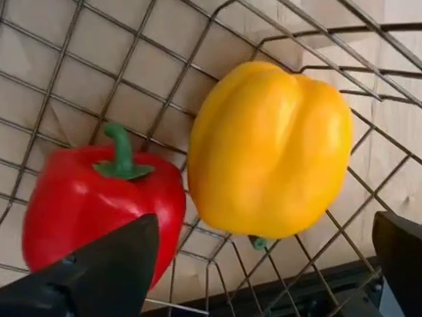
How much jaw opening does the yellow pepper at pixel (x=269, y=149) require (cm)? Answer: Around 7.4 cm across.
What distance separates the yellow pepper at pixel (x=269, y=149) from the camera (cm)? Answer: Roughly 13.2 cm from the viewpoint.
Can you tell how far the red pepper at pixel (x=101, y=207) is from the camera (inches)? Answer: It's about 5.1 in away.
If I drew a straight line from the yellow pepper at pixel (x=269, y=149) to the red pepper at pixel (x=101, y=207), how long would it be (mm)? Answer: Approximately 73 mm.
